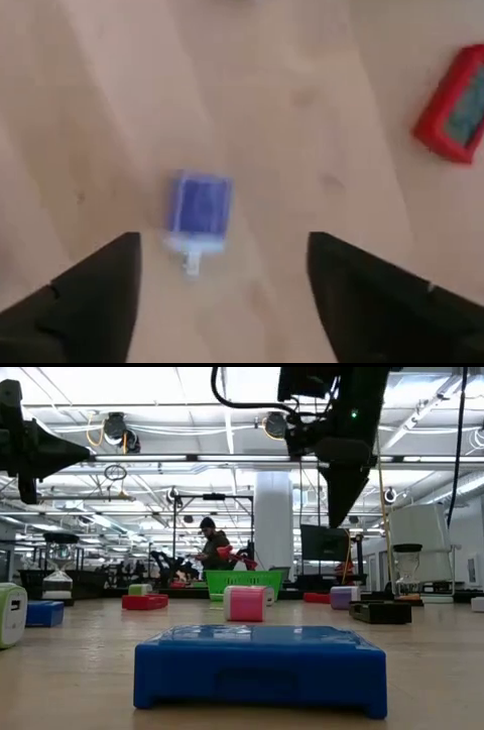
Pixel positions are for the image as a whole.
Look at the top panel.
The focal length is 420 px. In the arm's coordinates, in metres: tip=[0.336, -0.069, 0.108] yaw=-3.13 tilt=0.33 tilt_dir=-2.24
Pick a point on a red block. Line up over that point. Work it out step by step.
Red block: at (468, 104)
Where the gripper would land: (158, 191)
Gap right in the image: about 0.188 m
Gap up in the image: about 0.047 m
Image right, in the arm's axes = (cos(yaw), sin(yaw)) = (cos(-3.13), sin(-3.13)) = (-1.000, -0.012)
Image up, in the arm's axes = (-sin(yaw), cos(yaw)) = (0.012, -1.000)
Move = gap right * image right + gap up * image up = 0.188 * (-1.000, -0.012) + 0.047 * (0.012, -1.000) = (-0.187, -0.049) m
New position = tip + move = (0.336, -0.069) + (-0.187, -0.049) = (0.149, -0.118) m
Distance to move = sqrt((-0.187)^2 + (-0.049)^2) = 0.193 m
Lined up to begin with (within 0.02 m)? 0.193 >= 0.02, so no
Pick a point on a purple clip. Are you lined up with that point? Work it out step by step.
Purple clip: at (198, 211)
Where the gripper would land: (158, 191)
Gap right in the image: about 0.021 m
Gap up in the image: about -0.011 m
Image right, in the arm's axes = (cos(yaw), sin(yaw)) = (cos(-3.13), sin(-3.13)) = (-1.000, -0.012)
Image up, in the arm's axes = (-sin(yaw), cos(yaw)) = (0.012, -1.000)
Move = gap right * image right + gap up * image up = 0.021 * (-1.000, -0.012) + (-0.011) * (0.012, -1.000) = (-0.021, 0.011) m
New position = tip + move = (0.336, -0.069) + (-0.021, 0.011) = (0.315, -0.058) m
Distance to move = sqrt((-0.021)^2 + 0.011^2) = 0.024 m
Lined up (within 0.02 m)? 0.024 >= 0.02, so no
